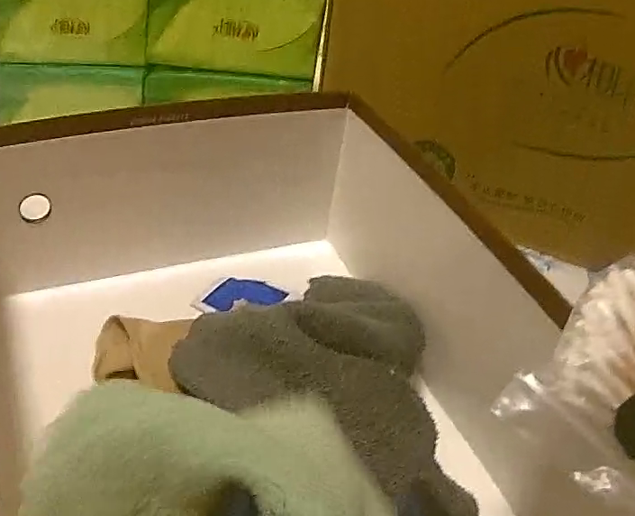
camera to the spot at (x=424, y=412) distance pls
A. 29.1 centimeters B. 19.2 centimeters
A.

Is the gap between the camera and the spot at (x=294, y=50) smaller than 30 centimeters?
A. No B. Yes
A.

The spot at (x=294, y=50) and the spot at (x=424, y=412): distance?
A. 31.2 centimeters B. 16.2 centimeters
A.

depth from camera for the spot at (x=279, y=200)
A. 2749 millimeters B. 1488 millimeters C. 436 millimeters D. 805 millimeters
C.

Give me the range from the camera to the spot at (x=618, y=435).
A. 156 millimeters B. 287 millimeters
A.

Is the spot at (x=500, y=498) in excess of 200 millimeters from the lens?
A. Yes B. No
A.

